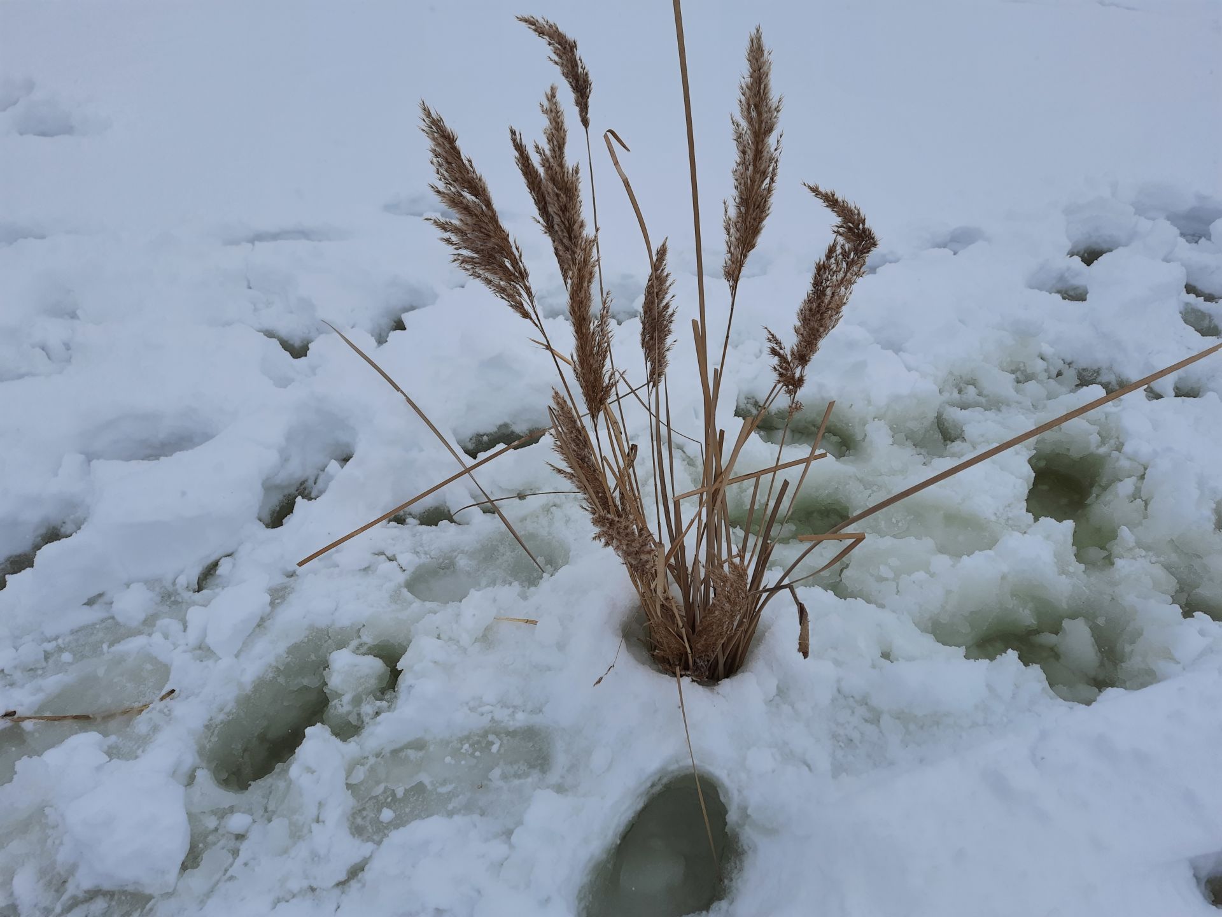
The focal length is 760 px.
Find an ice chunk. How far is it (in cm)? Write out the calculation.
Location: (126, 831)
Edge pixels: (78, 883), (172, 780)
Apparent size = sqrt((172 - 78)^2 + (883 - 780)^2) = 139 px
Physical size: about 12.0 cm
Depth = focal length * physical size / apparent size = 760 * 12.0 / 139 = 65.6 cm
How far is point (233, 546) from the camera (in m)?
0.915
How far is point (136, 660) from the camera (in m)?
0.805
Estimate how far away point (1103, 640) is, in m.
0.827
